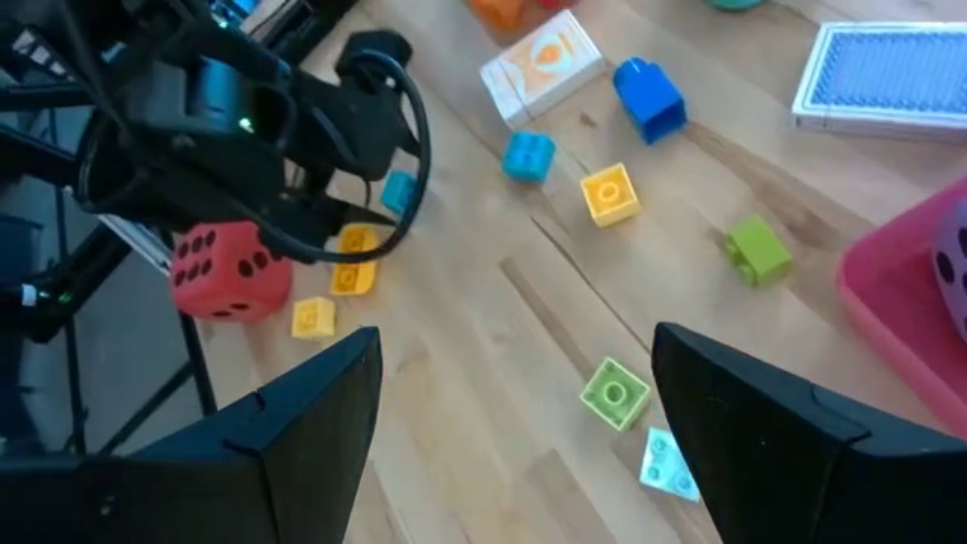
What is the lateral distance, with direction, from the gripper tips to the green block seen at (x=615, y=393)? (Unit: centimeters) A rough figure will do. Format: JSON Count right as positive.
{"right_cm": 7}
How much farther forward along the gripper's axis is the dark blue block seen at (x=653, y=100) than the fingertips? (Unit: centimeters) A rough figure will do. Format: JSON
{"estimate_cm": 26}
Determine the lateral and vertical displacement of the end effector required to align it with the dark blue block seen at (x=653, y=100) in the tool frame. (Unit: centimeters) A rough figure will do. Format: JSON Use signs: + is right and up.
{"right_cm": 11, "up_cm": 5}
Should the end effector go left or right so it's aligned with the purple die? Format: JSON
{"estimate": "right"}
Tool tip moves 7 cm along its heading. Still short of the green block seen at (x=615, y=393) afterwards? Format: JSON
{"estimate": true}
